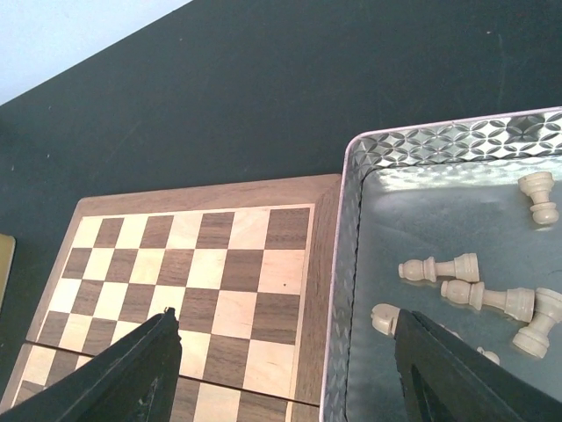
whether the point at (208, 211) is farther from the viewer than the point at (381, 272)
Yes.

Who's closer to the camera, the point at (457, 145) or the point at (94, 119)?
The point at (457, 145).

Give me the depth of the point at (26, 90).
25.5 inches.

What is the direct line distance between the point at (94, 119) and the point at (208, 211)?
11.9 inches.

